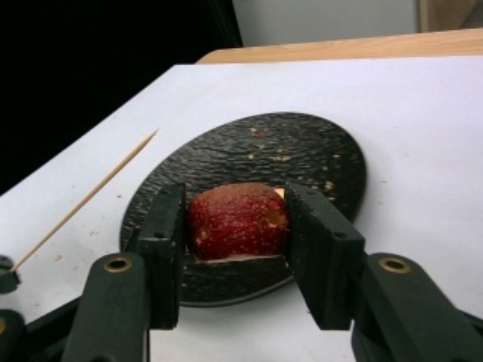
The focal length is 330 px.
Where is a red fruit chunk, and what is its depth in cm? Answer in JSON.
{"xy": [236, 214], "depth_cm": 8.6}
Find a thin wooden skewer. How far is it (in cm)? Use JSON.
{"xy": [135, 153], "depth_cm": 44.8}
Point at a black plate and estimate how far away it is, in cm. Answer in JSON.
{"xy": [272, 148], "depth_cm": 30.2}
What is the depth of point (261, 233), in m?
0.088
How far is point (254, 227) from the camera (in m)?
0.087
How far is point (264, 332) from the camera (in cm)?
19.6
